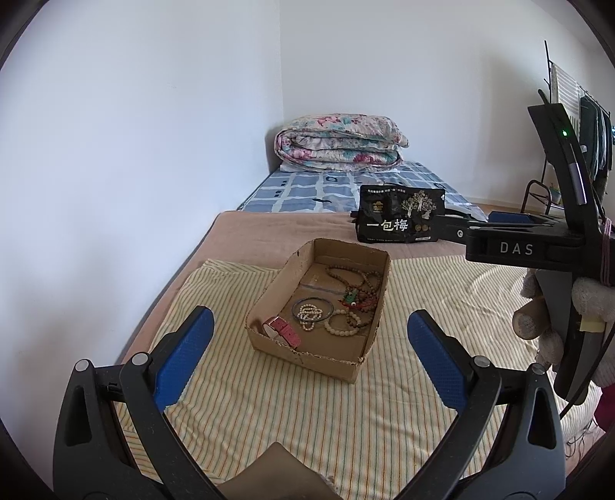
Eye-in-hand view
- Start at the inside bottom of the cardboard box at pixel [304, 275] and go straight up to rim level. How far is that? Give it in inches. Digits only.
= 2.2
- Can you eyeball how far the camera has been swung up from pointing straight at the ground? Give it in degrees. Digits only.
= 57
